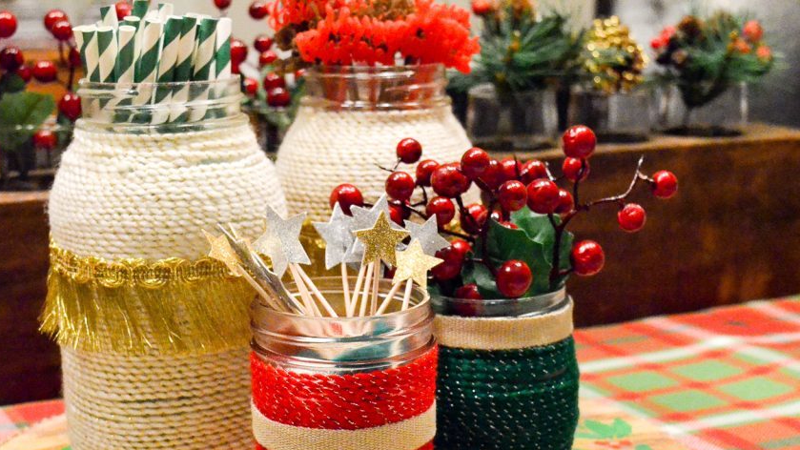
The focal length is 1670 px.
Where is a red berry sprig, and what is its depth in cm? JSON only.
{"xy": [502, 208], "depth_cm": 68.4}
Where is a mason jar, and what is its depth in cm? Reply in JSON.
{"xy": [156, 290], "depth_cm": 68.4}
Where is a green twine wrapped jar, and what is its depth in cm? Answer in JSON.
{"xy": [505, 392], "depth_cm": 69.7}
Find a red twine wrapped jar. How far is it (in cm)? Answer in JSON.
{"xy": [343, 432], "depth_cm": 63.5}
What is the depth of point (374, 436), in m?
0.638
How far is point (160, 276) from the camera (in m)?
0.683
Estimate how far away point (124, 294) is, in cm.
68.5
